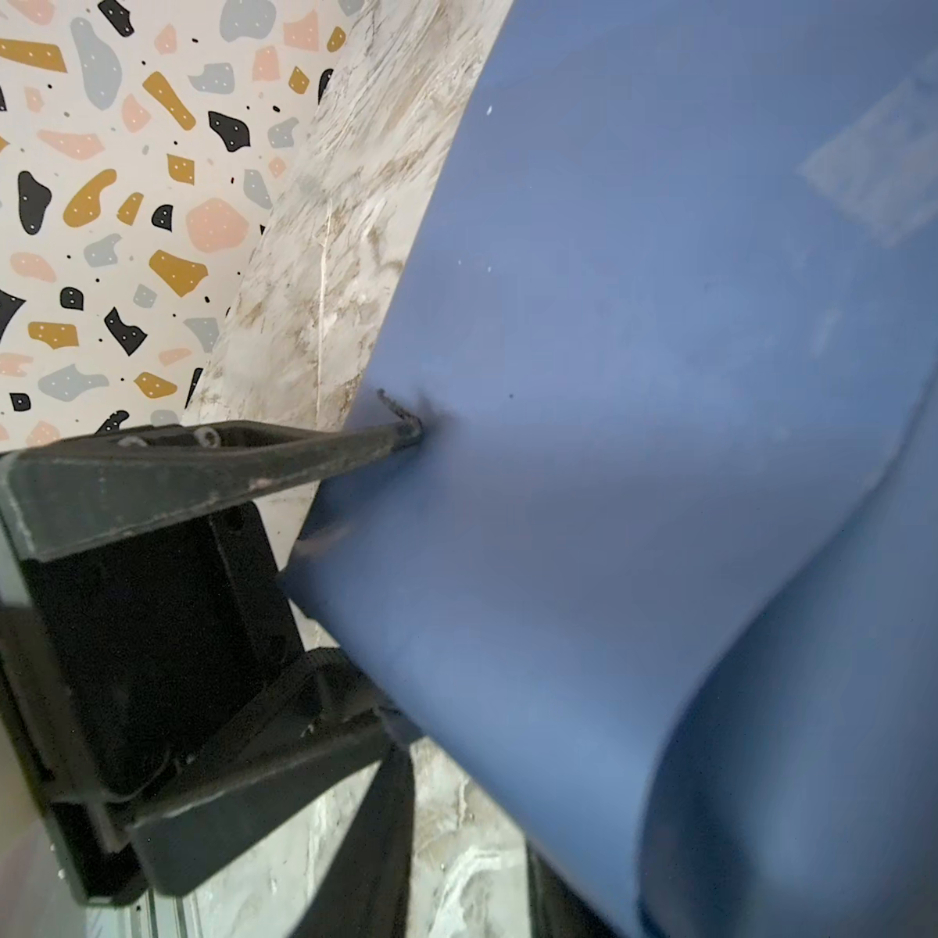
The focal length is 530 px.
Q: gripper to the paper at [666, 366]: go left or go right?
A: Right.
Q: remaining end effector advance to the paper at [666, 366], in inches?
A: 0.4 inches.
